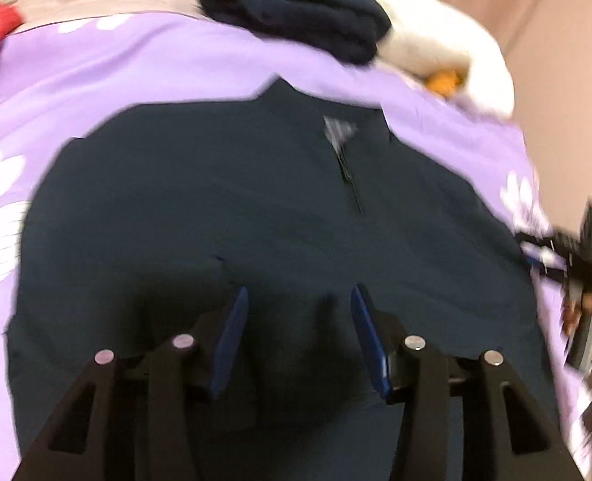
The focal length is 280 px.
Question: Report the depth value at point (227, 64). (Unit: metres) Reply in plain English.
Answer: 0.308 m, roughly.

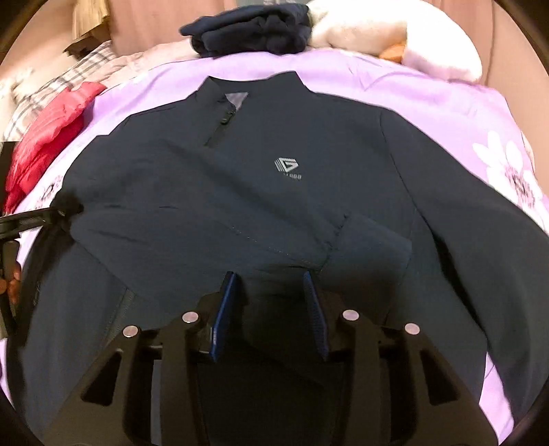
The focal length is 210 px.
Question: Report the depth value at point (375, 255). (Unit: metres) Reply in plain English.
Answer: 0.114 m, roughly.

